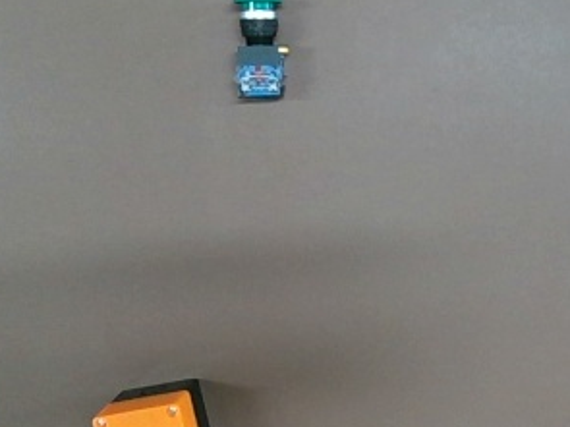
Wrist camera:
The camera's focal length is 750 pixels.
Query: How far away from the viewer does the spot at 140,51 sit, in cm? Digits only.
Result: 63.4
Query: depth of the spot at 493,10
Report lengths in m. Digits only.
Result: 0.587
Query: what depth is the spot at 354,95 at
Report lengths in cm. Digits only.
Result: 61.2
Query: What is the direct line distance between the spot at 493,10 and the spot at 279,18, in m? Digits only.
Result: 0.171
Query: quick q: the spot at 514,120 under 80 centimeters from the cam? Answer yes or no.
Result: Yes.
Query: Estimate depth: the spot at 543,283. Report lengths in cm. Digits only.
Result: 60.6
